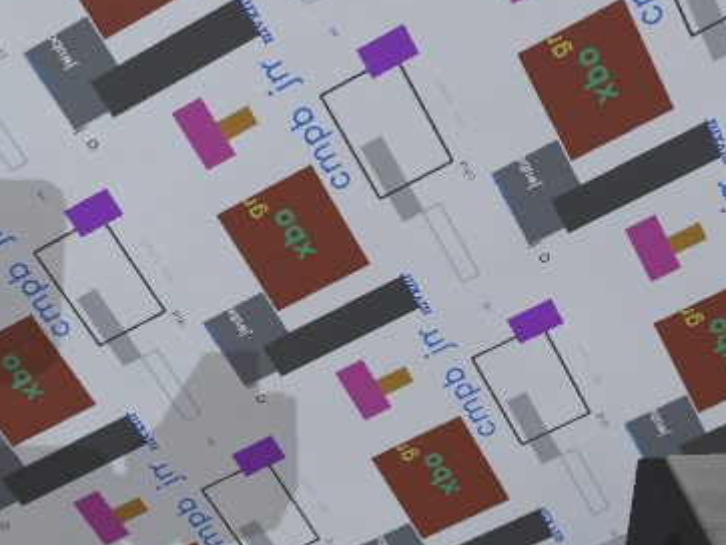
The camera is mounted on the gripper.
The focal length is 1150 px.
How far from the camera would you say the tray at [253, 157] is? roughly 9 in
depth of pixel [241, 85] roughly 9 in
how about pixel [273, 293], is it farther than 4 in from the camera yes
Camera distance of pixel [690, 103]? roughly 9 in
Say the depth of pixel [199, 369]. roughly 10 in
Please tell me the depth of pixel [652, 31] as seen from the camera. roughly 9 in
What's the depth to pixel [468, 281]? roughly 10 in
Estimate, in the real 3D scene, the distance from the tray at [253, 157] to pixel [468, 281]. roughly 2 in
